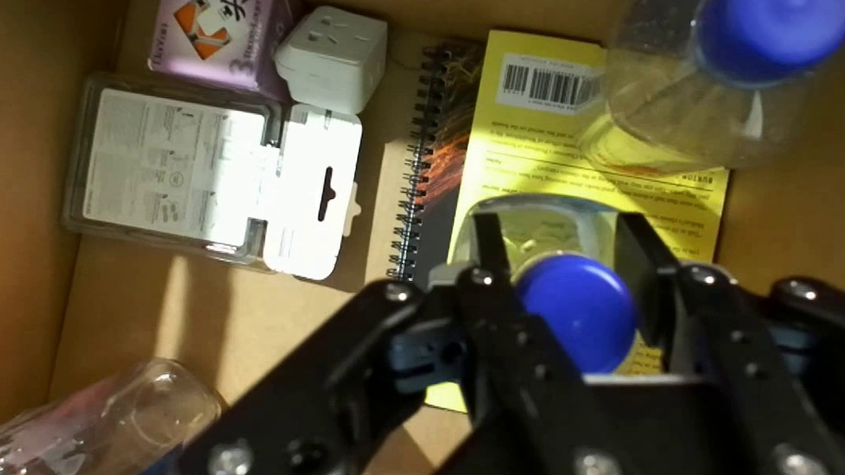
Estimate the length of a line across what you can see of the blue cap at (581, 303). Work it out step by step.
Real size ≈ 3.0 cm
Endpoints: (543, 259), (627, 355)
Size in the image = √((627 - 543)² + (355 - 259)²) = 128 px
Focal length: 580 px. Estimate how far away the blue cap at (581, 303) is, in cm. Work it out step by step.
Distance from the camera = focal length × real size / size in the image = 580 × 3.0 / 128 = 13.6 cm
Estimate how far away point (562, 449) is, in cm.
7.3
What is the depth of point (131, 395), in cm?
32.3
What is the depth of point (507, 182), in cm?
31.3
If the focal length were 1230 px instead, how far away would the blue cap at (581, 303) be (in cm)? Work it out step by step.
Distance from the camera = focal length × real size / size in the image = 1230 × 3.0 / 128 = 28.8 cm
